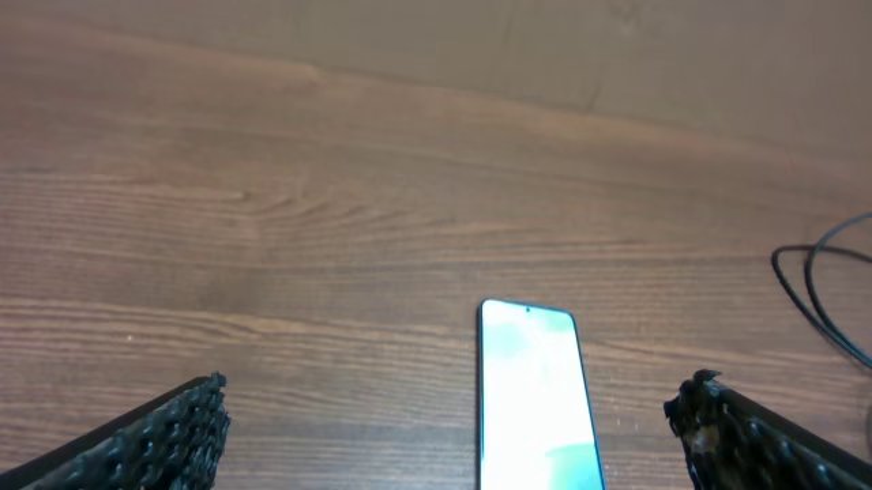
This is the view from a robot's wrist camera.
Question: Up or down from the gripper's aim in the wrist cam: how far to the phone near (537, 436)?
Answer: Down: 15.3 centimeters.

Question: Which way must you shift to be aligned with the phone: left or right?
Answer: Right.

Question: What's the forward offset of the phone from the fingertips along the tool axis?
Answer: 12.2 centimeters.

